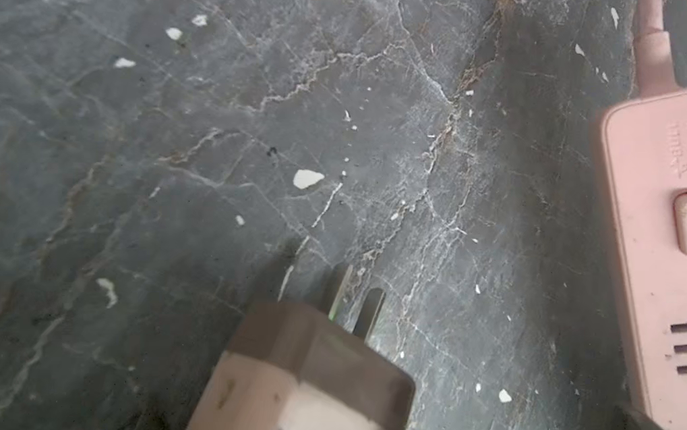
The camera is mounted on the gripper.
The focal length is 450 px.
nearer to lens (point (243, 21) / point (450, 121)): point (243, 21)
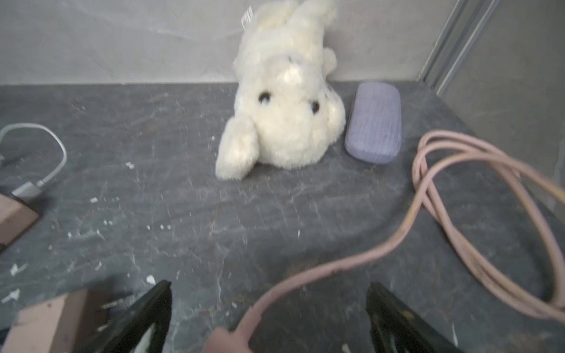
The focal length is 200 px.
nearer to lens (the purple case seen at (374, 122) / the white plush bear seen at (281, 101)): the white plush bear
